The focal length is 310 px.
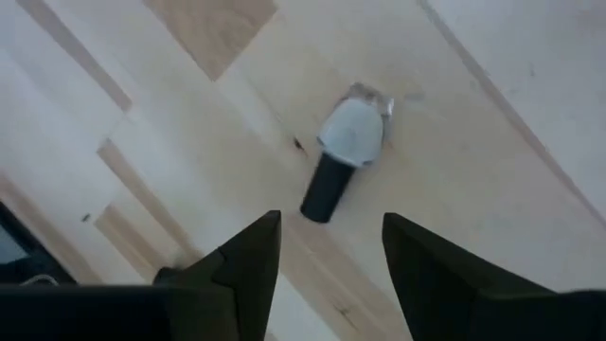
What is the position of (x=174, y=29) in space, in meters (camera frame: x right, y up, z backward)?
(-0.062, 0.068, -0.147)

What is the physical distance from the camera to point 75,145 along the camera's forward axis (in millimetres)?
188

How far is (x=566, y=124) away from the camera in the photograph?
113 mm

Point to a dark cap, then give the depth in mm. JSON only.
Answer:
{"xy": [328, 188], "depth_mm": 133}

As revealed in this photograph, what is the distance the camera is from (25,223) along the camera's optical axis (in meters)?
0.223

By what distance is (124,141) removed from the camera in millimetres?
176

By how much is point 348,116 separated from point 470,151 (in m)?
0.052

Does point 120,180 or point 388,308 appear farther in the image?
point 120,180

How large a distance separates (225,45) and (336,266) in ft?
0.396

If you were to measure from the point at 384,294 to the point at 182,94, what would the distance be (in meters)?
0.144

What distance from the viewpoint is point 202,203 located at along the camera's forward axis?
171 millimetres

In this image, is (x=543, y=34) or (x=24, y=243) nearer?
(x=543, y=34)

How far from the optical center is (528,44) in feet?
0.359

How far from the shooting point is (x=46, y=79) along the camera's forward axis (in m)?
0.179

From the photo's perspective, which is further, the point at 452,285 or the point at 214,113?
the point at 214,113

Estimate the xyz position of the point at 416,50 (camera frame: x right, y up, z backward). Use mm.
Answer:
(45, 47, -120)

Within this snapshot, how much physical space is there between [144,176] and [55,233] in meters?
0.102

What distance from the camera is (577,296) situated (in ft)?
0.124
